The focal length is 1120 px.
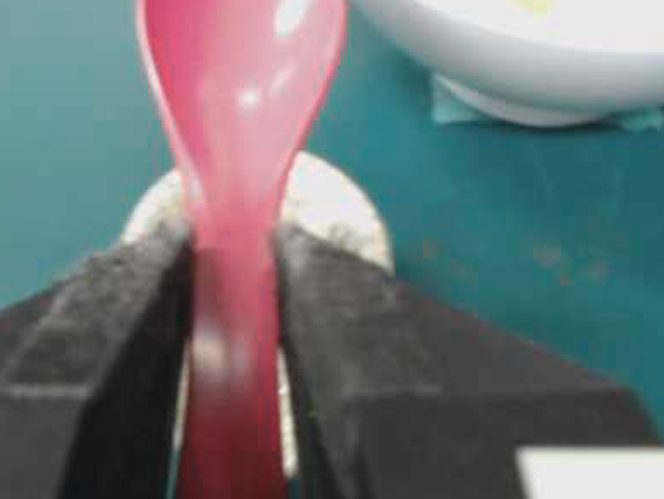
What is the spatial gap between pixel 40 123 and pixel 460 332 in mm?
239

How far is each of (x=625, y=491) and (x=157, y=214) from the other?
0.202m

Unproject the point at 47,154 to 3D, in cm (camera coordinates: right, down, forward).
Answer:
(-8.1, -2.7, 31.1)

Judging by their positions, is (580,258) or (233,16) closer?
(233,16)

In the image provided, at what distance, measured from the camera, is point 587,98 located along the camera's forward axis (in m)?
0.275

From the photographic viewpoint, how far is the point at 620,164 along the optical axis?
327 millimetres

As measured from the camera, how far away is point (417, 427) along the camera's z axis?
8.2 centimetres

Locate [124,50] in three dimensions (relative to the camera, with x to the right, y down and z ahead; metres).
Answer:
(-0.064, -0.061, 0.340)

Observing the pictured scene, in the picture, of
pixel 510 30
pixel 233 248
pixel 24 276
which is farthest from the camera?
pixel 24 276

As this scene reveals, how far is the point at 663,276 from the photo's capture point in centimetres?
30.3

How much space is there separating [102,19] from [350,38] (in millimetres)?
79

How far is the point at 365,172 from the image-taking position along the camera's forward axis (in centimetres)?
31.7

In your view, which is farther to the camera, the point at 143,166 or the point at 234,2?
the point at 143,166

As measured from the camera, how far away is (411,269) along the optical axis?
0.297 metres

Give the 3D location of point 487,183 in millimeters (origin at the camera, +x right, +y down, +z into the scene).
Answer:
(44, -19, 319)

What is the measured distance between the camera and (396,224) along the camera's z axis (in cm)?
30.7

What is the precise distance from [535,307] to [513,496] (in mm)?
222

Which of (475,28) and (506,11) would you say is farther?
(506,11)

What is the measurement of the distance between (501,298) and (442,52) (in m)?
0.066

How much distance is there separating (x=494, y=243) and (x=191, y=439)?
17.0 centimetres

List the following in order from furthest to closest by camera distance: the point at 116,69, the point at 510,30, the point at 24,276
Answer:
the point at 116,69, the point at 24,276, the point at 510,30

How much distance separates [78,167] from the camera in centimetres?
30.9

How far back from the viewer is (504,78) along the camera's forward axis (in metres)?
0.272
